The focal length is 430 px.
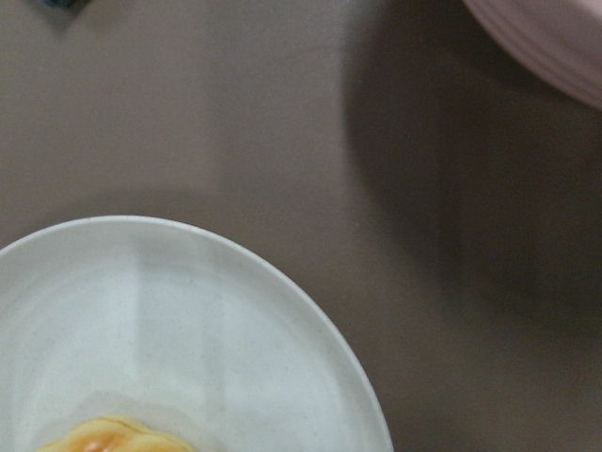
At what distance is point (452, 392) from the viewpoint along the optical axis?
16.2cm

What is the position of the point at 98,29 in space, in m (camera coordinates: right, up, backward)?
(-0.088, 0.084, -0.188)

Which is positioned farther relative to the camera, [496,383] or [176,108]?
[176,108]

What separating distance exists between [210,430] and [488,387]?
0.108 m

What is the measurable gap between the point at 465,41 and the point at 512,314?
0.103 m

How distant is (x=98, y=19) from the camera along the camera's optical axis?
0.617ft

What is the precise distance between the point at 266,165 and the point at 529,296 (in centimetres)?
11.1

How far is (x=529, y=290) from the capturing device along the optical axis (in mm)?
159

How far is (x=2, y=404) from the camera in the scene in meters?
0.179

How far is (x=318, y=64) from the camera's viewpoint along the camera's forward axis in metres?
0.173

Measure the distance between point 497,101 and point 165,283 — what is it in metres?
0.146

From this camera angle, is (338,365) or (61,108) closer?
(338,365)

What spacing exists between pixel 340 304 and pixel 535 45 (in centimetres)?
10.7

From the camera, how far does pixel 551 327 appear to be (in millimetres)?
158

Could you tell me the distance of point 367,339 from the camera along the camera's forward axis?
0.550ft

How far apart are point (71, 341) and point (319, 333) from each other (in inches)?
4.10

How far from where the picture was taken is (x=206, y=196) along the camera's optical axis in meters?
0.179

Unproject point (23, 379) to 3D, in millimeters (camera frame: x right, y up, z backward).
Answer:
(-116, -64, -180)

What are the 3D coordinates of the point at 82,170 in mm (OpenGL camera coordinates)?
(-95, 23, -187)

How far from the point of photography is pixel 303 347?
16.3 cm
